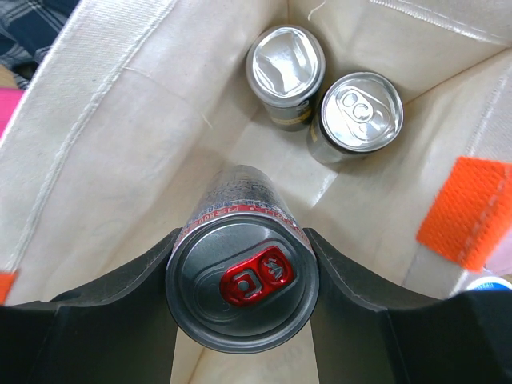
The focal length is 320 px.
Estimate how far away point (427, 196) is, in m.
0.139
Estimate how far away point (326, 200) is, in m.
0.340
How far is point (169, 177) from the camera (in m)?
0.223
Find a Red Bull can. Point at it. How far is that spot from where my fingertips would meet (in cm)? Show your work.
Where the fingertips would meet: at (245, 235), depth ≈ 14.9 cm
Red Bull can: at (242, 275), depth ≈ 10.2 cm
Ahead = object depth - fingertip depth = 10.2 - 14.9 = -4.7 cm
Right of the fingertips ≈ 0.1 cm
Down from the fingertips ≈ 0.7 cm
Distance = √(ahead² + right² + down²) = √((-4.7)² + 0.1² + 0.7²) = 4.8 cm
